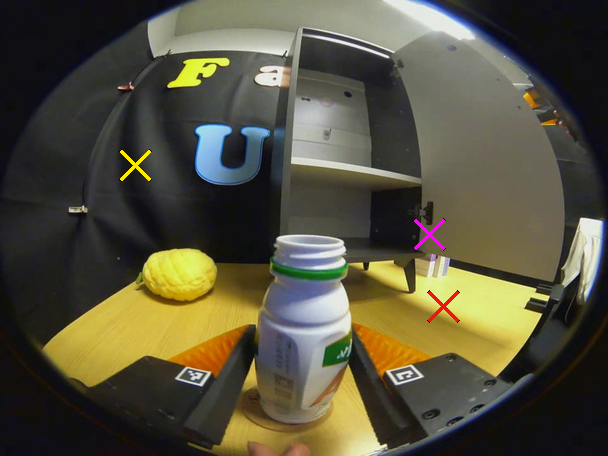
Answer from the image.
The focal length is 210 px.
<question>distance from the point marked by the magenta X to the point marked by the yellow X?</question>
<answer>110.4 cm</answer>
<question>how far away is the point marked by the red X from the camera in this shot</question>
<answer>40.2 cm</answer>
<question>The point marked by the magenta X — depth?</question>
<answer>44.7 cm</answer>
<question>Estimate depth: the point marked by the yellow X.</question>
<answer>60.5 cm</answer>
